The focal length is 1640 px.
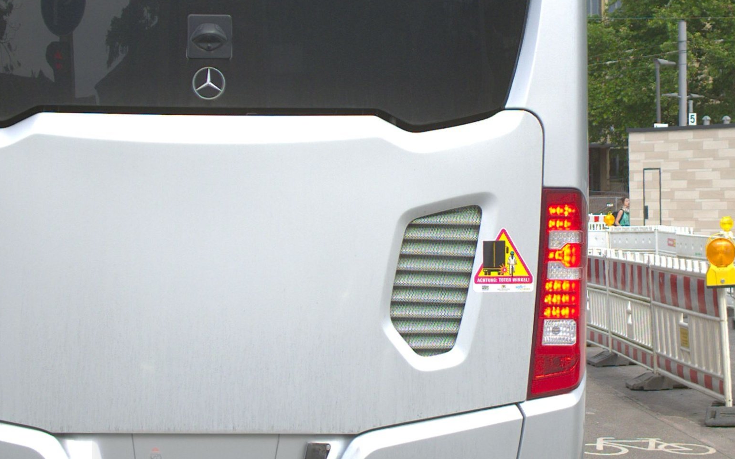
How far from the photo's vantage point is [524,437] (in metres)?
5.24

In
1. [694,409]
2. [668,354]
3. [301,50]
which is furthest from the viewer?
[668,354]

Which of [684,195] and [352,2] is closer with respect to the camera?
[352,2]

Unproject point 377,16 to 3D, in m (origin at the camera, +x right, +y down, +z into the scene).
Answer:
(0.03, -0.68, 5.26)

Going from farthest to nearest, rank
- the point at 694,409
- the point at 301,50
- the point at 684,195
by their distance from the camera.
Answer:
the point at 684,195
the point at 694,409
the point at 301,50

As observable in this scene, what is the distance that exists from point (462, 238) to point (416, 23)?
0.71 m

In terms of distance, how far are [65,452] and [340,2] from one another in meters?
1.67

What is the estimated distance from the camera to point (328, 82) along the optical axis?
521 cm

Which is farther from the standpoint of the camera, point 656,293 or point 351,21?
point 656,293

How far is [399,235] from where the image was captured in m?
5.46

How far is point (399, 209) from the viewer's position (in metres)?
5.44

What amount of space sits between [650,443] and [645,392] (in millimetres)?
2996

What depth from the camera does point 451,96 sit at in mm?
5229

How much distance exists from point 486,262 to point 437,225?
20 cm

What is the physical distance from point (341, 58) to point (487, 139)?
1.74ft

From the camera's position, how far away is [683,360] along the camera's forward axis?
13.0 metres

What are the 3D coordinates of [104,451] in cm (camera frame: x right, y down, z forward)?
(-84, 70, 521)

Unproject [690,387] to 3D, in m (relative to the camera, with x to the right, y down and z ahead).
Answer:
(2.64, 1.28, 13.38)

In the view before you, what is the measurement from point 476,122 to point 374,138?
1.08 ft

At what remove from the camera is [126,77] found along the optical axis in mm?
5161

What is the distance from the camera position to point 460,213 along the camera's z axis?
5.20 m

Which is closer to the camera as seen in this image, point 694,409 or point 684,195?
point 694,409

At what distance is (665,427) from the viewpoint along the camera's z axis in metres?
11.4
